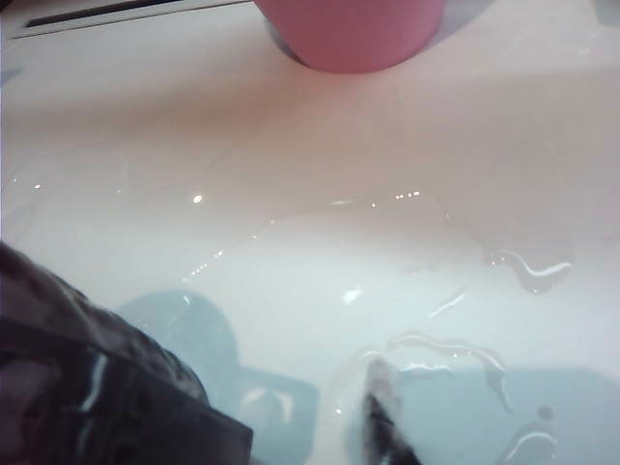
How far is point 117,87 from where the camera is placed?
30.4 cm

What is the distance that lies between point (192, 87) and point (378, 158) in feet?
0.472

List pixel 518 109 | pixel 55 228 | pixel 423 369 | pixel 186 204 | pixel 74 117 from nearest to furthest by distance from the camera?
pixel 423 369 < pixel 518 109 < pixel 186 204 < pixel 55 228 < pixel 74 117

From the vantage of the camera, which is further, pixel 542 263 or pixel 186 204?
pixel 186 204

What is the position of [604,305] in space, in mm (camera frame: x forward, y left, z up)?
(126, -82, -21)

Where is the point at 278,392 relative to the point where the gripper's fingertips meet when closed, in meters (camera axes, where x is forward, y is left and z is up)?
(0.048, 0.003, -0.015)

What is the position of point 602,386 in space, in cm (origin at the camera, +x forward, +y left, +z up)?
(11.6, -7.5, -4.1)

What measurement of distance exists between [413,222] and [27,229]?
0.689 feet

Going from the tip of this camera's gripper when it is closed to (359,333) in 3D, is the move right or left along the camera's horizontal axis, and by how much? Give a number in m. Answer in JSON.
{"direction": "right", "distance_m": 0.024}

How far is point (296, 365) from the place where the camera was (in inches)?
5.78

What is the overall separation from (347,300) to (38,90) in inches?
12.92

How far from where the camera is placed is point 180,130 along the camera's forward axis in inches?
9.79

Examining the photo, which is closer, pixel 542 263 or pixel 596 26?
pixel 542 263

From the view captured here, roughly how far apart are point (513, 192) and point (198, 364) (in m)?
0.129

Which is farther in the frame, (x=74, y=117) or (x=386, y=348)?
(x=74, y=117)

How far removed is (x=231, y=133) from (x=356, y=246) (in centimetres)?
10.7

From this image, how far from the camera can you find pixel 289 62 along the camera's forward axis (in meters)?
0.251

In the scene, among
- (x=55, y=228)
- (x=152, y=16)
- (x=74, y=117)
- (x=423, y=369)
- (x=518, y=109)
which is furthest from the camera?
(x=152, y=16)

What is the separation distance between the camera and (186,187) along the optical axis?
0.718 ft

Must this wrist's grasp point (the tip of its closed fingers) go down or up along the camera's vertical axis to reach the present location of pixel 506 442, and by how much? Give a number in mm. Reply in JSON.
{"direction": "down", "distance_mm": 18}

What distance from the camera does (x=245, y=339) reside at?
159 millimetres

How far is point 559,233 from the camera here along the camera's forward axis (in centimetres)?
14.3

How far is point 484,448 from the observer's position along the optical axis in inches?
4.58

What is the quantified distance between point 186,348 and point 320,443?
0.063 meters

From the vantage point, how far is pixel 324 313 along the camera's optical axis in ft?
0.506

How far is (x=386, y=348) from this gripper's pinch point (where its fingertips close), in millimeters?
54

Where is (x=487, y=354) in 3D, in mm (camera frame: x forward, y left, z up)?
(129, -50, -36)
